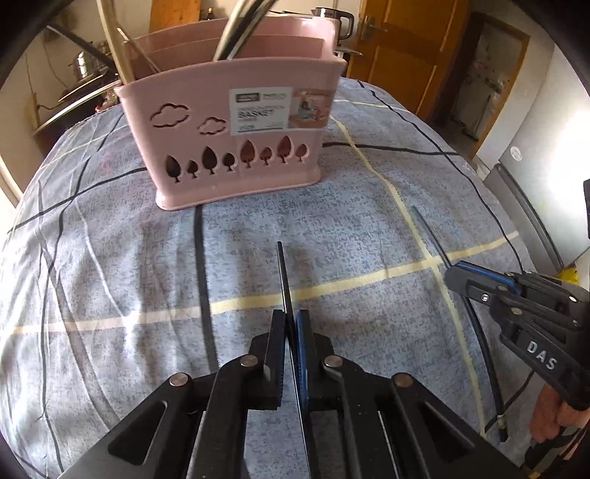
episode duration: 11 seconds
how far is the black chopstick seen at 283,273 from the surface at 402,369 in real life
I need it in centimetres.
9.9 cm
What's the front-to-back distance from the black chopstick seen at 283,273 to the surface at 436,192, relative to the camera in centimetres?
6.4 cm
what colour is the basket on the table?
the basket is pink.
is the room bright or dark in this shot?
fairly bright
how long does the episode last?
11 seconds
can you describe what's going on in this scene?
a black gripper is reaching over a table covered with a patterned cloth, with a thin dark stick between its jaws. a basket holding some sticks or utensils stands further back, and another gripper with someone's hand near it is on the right. behind the table there's a wooden door and what looks like part of a kitchen.
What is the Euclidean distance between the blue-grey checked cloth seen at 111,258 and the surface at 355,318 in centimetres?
18.0 cm
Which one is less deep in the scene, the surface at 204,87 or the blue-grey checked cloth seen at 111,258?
the surface at 204,87
